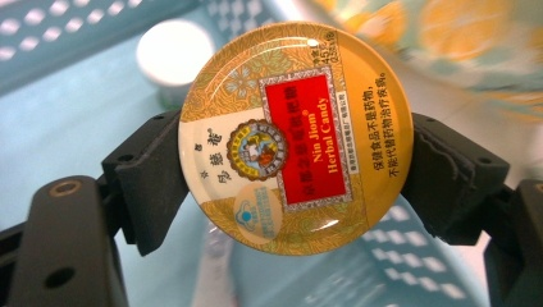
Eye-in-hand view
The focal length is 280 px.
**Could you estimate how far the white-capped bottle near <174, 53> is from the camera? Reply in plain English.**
The distance from the camera to the white-capped bottle near <174, 53> is 154 mm.

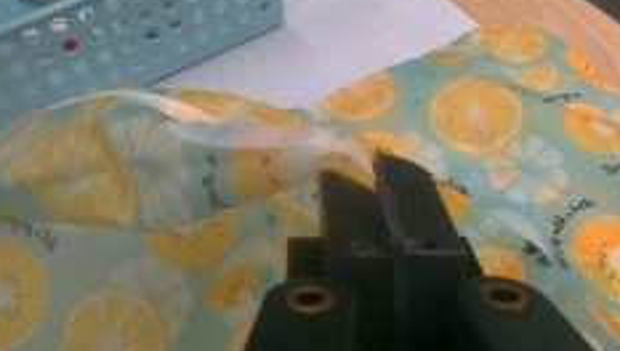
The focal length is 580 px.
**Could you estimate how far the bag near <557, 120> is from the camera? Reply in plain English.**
The distance from the camera to the bag near <557, 120> is 323 mm.

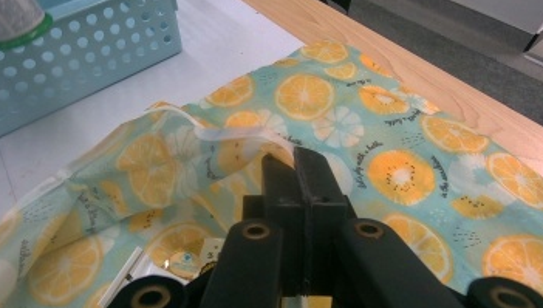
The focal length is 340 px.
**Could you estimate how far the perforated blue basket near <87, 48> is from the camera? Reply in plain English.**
The distance from the camera to the perforated blue basket near <87, 48> is 284 mm.

